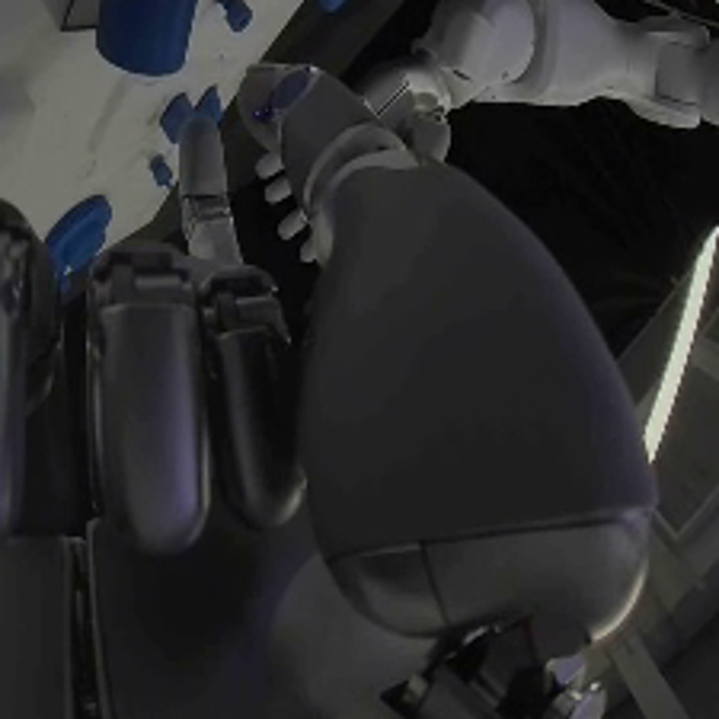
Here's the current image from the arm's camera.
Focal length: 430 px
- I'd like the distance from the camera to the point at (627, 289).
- around 1267 mm
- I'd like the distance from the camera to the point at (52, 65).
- around 129 mm
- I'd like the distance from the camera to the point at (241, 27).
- around 184 mm
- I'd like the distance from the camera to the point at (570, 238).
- around 1197 mm
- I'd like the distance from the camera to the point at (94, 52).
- around 145 mm
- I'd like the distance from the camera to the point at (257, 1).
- around 225 mm
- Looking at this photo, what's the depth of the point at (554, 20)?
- around 386 mm
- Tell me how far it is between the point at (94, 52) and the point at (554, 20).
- around 458 mm
